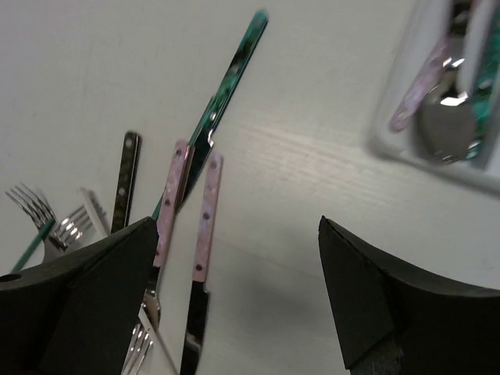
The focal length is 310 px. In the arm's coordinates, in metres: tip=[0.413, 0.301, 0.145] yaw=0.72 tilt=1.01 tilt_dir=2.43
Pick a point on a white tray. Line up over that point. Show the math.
White tray: pixel (427, 23)
Spot straight below the gripper: (273, 225)
Error right in the picture ≈ 0.128 m
Error up in the picture ≈ 0.166 m
Picture right, in the arm's axes = (cos(yaw), sin(yaw)) = (cos(0.72), sin(0.72)) = (0.752, 0.659)
Picture up, in the arm's axes = (-sin(yaw), cos(yaw)) = (-0.659, 0.752)
Move = error right * picture right + error up * picture up = 0.128 * (0.752, 0.659) + 0.166 * (-0.659, 0.752) = (-0.013, 0.209) m
Goal = tip + move = (0.413, 0.301) + (-0.013, 0.209) = (0.400, 0.510) m
Length of the move = sqrt((-0.013)^2 + 0.209^2) = 0.209 m
Lined up before the move (within 0.02 m)? 0.209 >= 0.02, so no
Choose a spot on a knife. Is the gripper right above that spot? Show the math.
Knife: pixel (200, 142)
Spot straight below the gripper: (273, 225)
Error right in the picture ≈ -0.066 m
Error up in the picture ≈ 0.075 m
Picture right, in the arm's axes = (cos(yaw), sin(yaw)) = (cos(0.72), sin(0.72)) = (0.752, 0.659)
Picture up, in the arm's axes = (-sin(yaw), cos(yaw)) = (-0.659, 0.752)
Move = error right * picture right + error up * picture up = -0.066 * (0.752, 0.659) + 0.075 * (-0.659, 0.752) = (-0.099, 0.013) m
Goal = tip + move = (0.413, 0.301) + (-0.099, 0.013) = (0.314, 0.314) m
Length of the move = sqrt((-0.099)^2 + 0.013^2) = 0.100 m
Lined up (within 0.02 m)? 0.100 >= 0.02, so no
